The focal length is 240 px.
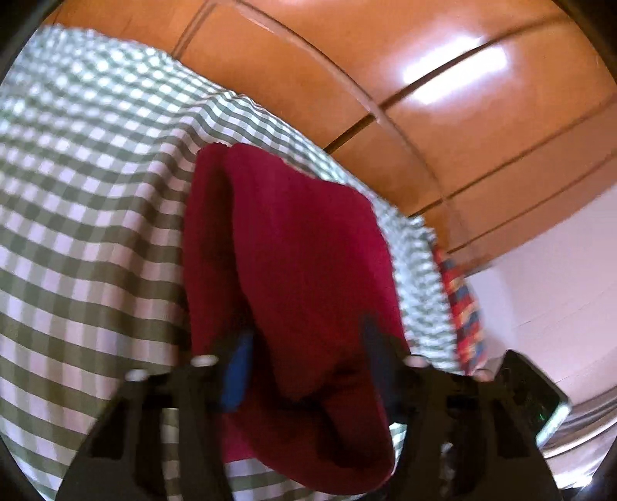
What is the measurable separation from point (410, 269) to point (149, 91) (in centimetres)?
56.2

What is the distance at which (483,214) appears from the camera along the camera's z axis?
0.69m

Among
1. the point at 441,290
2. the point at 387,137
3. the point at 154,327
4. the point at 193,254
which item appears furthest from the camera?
the point at 441,290

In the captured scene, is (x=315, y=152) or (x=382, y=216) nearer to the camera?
(x=315, y=152)

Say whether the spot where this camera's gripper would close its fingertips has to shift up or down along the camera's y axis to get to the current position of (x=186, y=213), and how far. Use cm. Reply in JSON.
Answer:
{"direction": "up", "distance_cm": 6.9}

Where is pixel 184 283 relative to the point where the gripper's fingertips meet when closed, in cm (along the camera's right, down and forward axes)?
(-8.6, -1.8, 2.0)

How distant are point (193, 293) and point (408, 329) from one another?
14.07 inches

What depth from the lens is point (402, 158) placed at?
49.9cm

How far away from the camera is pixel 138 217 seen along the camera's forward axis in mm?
136

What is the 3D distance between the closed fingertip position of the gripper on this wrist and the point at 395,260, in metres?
0.36

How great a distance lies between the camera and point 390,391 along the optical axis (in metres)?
0.08

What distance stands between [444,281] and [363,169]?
1.308ft

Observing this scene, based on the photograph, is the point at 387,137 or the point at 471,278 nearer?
the point at 387,137

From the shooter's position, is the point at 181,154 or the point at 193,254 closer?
the point at 193,254

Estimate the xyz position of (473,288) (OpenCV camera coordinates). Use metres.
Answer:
(0.900, 0.156, 1.058)

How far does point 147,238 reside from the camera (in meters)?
0.14

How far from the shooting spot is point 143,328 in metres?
0.12

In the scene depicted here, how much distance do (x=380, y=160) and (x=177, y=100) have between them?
443 mm

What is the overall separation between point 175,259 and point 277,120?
0.29 m

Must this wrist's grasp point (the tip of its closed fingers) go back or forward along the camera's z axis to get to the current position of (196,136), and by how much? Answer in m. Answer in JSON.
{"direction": "forward", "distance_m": 0.080}

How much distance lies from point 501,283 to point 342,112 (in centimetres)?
117.5

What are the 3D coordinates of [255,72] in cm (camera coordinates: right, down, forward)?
(-9.0, -32.3, 30.9)

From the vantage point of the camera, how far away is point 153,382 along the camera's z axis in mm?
63

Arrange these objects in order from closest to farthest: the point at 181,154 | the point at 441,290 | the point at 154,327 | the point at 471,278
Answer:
the point at 154,327, the point at 181,154, the point at 441,290, the point at 471,278

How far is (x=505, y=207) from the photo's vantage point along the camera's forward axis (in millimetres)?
648

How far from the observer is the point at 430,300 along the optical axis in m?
0.52

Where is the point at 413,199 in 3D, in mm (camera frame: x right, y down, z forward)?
(306, -176, 625)
